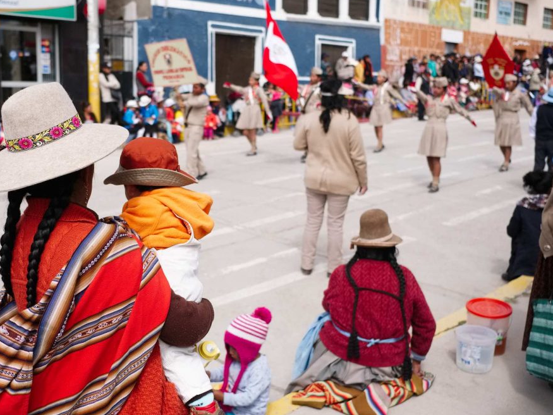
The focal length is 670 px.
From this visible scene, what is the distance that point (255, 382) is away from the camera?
3.62 metres

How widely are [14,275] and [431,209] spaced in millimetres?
8473

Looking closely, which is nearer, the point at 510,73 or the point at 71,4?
the point at 510,73

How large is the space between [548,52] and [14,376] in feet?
121

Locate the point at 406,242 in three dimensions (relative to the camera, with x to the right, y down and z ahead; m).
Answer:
(1.57, 0.42, 8.12)

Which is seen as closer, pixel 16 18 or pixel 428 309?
pixel 428 309

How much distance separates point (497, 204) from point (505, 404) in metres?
6.68

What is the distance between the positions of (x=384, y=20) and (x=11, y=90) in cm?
1611

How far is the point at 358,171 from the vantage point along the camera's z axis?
6.55 metres

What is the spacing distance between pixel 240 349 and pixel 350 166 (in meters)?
3.30

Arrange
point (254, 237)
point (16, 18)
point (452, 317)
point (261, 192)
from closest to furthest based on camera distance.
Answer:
point (452, 317) → point (254, 237) → point (261, 192) → point (16, 18)

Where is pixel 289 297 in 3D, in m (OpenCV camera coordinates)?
(0.12, 0.83, 6.21)

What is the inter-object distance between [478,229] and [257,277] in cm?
356

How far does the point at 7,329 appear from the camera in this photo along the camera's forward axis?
5.98 ft

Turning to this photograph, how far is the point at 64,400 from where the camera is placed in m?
1.89

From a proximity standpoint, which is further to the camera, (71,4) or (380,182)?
(71,4)

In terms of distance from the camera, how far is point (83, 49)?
664 inches

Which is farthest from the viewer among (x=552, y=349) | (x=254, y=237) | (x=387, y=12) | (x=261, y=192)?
(x=387, y=12)

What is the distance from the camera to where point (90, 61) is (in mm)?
16612

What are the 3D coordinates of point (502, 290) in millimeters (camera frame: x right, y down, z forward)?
(2088, 768, 6208)

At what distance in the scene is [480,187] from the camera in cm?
1159

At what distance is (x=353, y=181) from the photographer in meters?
6.56

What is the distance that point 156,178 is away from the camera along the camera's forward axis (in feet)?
7.63
